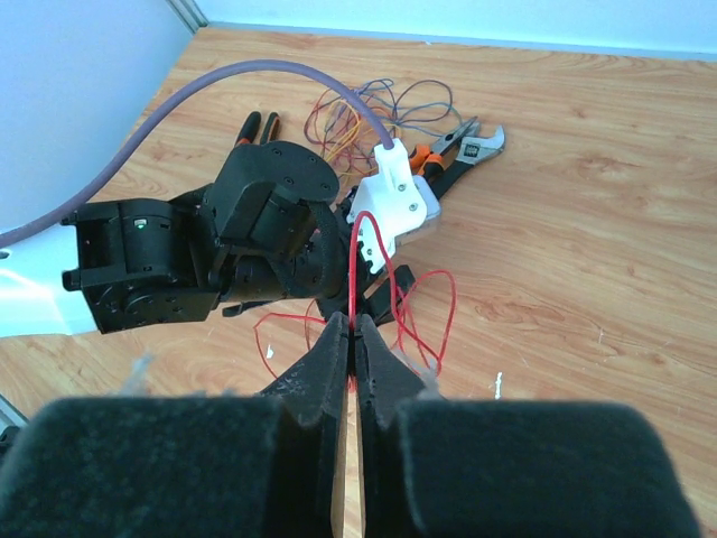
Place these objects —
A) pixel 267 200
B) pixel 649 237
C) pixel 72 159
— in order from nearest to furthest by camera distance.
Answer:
1. pixel 267 200
2. pixel 649 237
3. pixel 72 159

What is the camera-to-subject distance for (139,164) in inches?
28.70

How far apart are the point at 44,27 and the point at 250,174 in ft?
2.18

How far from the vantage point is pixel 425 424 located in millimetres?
32

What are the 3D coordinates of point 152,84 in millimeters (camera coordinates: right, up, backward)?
(-387, 347, -826)

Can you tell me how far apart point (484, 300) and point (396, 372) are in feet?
1.23

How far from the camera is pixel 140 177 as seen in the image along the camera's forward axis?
2.343 ft

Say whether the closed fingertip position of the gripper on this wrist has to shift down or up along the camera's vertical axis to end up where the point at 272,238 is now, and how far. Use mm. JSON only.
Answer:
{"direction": "up", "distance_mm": 37}

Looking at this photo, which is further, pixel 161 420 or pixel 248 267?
pixel 248 267

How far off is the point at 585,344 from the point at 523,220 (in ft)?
0.47

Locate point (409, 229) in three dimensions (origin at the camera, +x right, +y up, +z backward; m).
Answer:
(0.040, 0.027, -0.324)

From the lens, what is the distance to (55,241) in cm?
25.4

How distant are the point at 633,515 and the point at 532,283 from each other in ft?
1.44

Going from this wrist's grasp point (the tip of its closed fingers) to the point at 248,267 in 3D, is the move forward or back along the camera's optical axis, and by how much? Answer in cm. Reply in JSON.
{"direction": "forward", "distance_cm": 15.3}

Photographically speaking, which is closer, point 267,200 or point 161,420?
point 161,420

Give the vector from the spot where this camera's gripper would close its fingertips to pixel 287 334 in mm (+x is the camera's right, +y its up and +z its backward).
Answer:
(-73, -60, -359)

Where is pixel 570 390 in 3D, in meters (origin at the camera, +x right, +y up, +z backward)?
(0.193, -0.112, -0.388)

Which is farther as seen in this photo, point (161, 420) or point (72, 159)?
point (72, 159)

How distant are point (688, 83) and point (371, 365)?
554 mm

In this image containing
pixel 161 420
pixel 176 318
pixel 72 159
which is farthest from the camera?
pixel 72 159

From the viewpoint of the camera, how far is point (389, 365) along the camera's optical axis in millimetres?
96

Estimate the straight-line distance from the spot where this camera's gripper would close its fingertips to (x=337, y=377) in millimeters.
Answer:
58

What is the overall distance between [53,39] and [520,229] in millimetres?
752

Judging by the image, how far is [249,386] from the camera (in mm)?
498

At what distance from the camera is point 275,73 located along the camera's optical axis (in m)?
0.70

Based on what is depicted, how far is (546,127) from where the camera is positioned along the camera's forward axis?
0.50 meters

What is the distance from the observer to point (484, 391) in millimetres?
413
